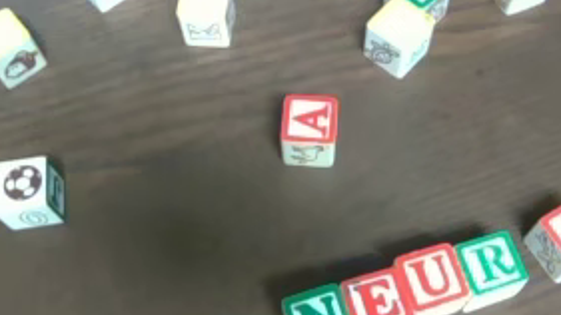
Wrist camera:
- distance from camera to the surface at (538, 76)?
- It's roughly 40.1 centimetres from the lens.
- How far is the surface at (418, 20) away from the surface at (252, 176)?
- My estimate is 13.3 centimetres.
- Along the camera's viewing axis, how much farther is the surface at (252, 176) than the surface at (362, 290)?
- Around 6.3 centimetres deeper.
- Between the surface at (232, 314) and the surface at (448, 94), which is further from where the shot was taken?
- The surface at (448, 94) lies farther out.
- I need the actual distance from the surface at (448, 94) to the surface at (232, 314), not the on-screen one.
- Close to 18.5 centimetres.
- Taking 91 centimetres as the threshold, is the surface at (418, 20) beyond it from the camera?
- No.
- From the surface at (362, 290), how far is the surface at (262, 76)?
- Around 15.7 centimetres, point to point.
